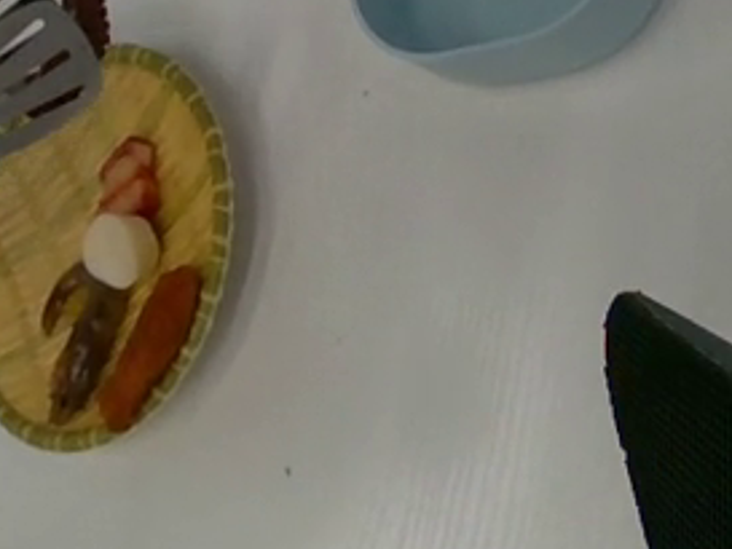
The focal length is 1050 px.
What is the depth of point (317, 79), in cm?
42.1
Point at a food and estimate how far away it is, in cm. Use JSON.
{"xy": [167, 314], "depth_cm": 40.5}
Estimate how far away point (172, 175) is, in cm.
44.4
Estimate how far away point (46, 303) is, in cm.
47.1
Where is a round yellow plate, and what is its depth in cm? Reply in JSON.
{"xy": [30, 202], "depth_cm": 50.1}
